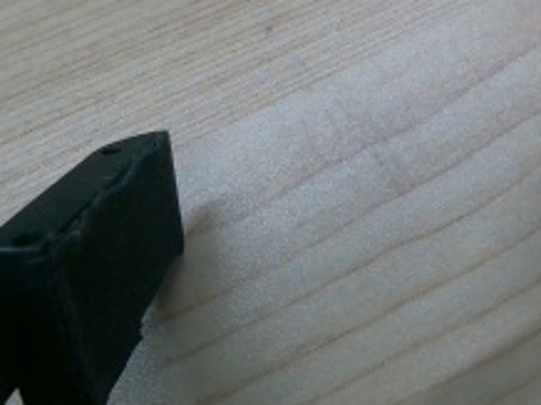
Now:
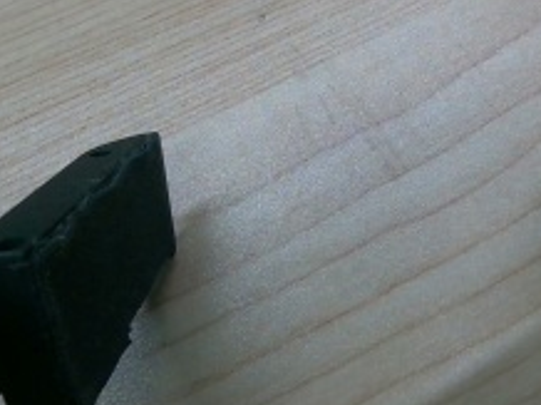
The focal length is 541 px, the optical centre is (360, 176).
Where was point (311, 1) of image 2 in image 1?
[318, 14]
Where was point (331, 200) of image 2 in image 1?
[337, 215]
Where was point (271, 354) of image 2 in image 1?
[276, 372]
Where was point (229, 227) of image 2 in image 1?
[234, 242]
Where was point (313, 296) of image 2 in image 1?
[319, 314]
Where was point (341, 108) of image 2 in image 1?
[347, 122]
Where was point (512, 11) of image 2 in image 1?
[520, 25]
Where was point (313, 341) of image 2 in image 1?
[318, 359]
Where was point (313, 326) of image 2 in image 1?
[318, 344]
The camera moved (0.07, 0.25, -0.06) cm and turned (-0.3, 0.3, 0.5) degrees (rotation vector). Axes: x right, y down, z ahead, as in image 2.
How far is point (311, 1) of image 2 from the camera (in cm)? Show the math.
In image 1: (318, 14)
Lens distortion: small
With the camera's turn undone = (318, 14) rotated by (0.3, -0.3, -0.5) degrees = (314, 11)
Disparity in y = 11 - 1 = 10 px
Pixels from centre = 11 - 176 = -165 px
Depth = (focal length · move down - pixels from centre · move ahead) / disparity = (541 · 0.25 - (-165) · (-0.06)) / 10 = (135.25 - 9.9) / 10 = 125.35 / 10 = 12.5 cm
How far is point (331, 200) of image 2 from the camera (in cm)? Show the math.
In image 1: (337, 215)
Lens distortion: small
With the camera's turn undone = (337, 215) rotated by (0.3, -0.3, -0.5) degrees = (334, 212)
Disparity in y = 212 - 200 = 12 px
Pixels from centre = 212 - 176 = 36 px
Depth = (focal length · move down - pixels from centre · move ahead) / disparity = (541 · 0.25 - 36 · (-0.06)) / 12 = (135.25 - (-2.16)) / 12 = 137.41 / 12 = 11.5 cm
